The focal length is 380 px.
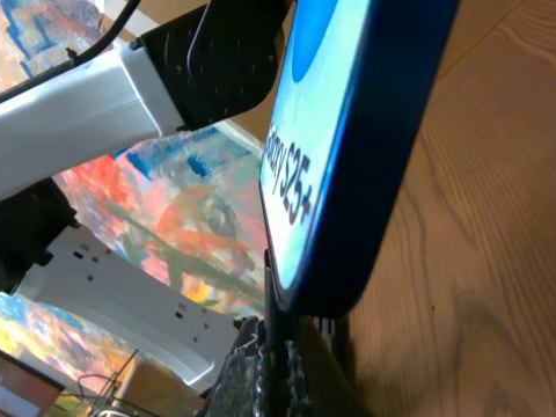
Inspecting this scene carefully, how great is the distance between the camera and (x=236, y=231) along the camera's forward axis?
3.440 feet

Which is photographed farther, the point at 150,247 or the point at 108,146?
the point at 150,247

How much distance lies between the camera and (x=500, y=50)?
0.602 meters

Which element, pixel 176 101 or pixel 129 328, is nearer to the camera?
pixel 176 101

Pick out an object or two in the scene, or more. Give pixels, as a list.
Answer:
- phone (353,138)

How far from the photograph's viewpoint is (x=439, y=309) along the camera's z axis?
1.340 feet

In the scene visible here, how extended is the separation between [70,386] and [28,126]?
1615 millimetres

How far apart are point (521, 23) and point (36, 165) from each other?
2.305 ft

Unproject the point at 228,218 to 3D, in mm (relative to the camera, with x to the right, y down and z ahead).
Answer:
(-135, 27, 1026)

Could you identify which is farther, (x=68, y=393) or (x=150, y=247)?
(x=68, y=393)

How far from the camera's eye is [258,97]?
204 mm

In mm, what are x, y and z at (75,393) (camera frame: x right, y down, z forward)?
(-773, 707, 1408)

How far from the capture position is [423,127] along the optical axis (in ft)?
2.184

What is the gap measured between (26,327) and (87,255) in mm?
1464

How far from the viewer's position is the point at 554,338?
299 mm

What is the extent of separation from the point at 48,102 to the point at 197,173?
0.743 metres

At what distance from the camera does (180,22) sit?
19.0 centimetres

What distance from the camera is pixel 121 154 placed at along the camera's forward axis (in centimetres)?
95.2
